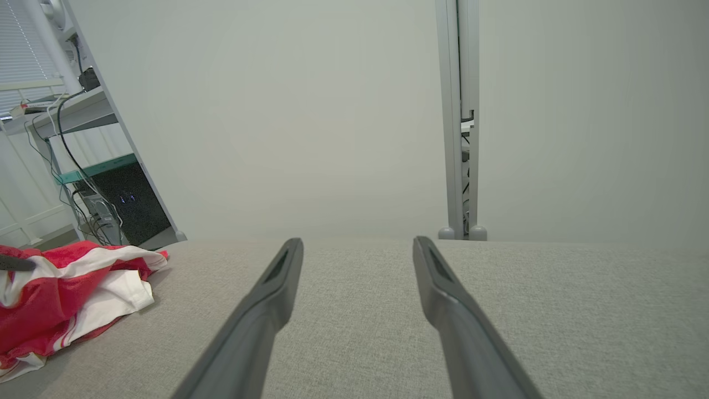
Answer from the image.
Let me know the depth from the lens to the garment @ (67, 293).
31.3 centimeters
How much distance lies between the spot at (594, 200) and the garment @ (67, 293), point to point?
85.0 centimeters
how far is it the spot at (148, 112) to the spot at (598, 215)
119.0 centimeters
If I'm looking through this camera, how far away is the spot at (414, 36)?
51.6 centimeters
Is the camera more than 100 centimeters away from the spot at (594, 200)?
no
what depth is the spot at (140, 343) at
28.9 centimeters
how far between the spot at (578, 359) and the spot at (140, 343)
40.6 centimeters
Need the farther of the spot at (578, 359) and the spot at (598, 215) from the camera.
the spot at (598, 215)
